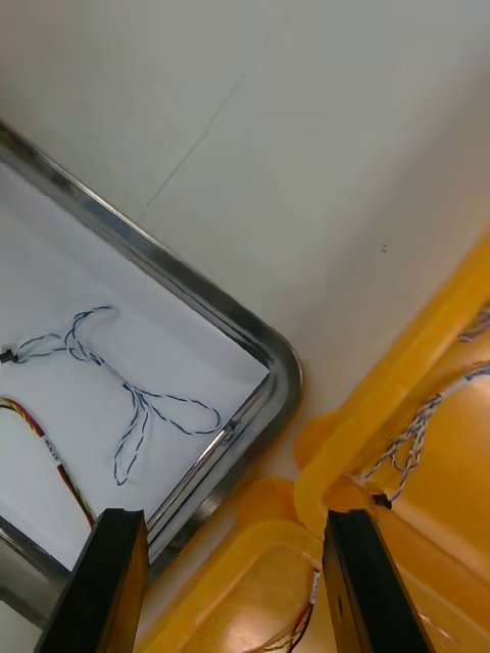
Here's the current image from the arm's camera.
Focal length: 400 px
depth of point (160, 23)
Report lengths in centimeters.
approx. 25.2 cm
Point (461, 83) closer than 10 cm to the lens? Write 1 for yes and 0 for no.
0
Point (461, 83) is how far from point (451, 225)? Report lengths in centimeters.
approx. 8.8 cm
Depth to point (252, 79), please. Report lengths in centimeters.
approx. 25.3 cm
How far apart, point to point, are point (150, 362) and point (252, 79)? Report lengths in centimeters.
approx. 19.5 cm
